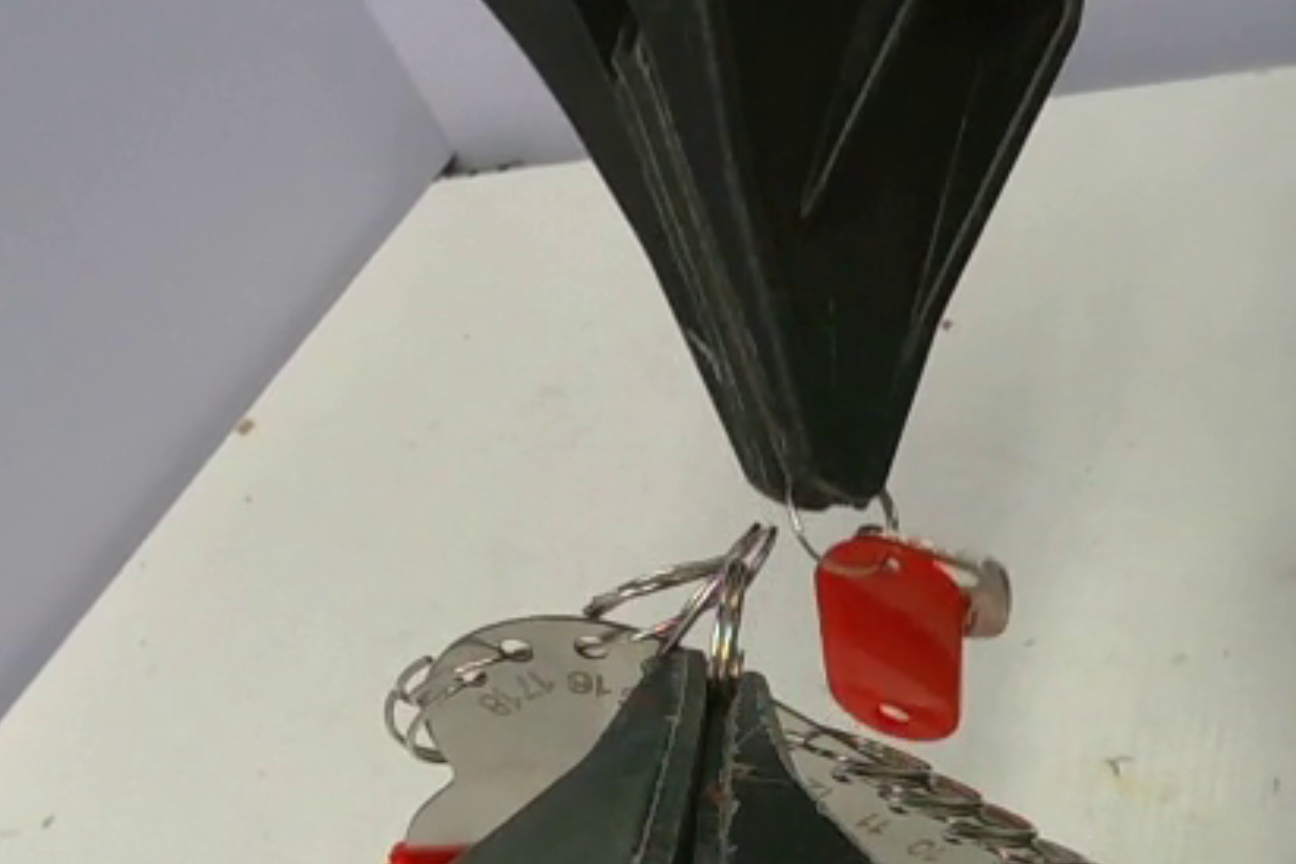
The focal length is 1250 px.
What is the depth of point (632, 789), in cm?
10.1
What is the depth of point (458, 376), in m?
0.734
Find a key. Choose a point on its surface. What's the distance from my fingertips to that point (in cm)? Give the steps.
Where the fingertips would meet: pixel (708, 693), depth ~ 14.9 cm
Key: pixel (890, 635), depth ~ 17.2 cm
Ahead = object depth - fingertip depth = 17.2 - 14.9 = 2.3 cm
Right of the fingertips ~ 2.4 cm
Down from the fingertips ~ -0.5 cm
Straight-line distance = sqrt(ahead**2 + right**2 + down**2) = sqrt(2.3**2 + 2.4**2 + (-0.5)**2) = 3.4 cm
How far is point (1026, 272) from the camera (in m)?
0.599
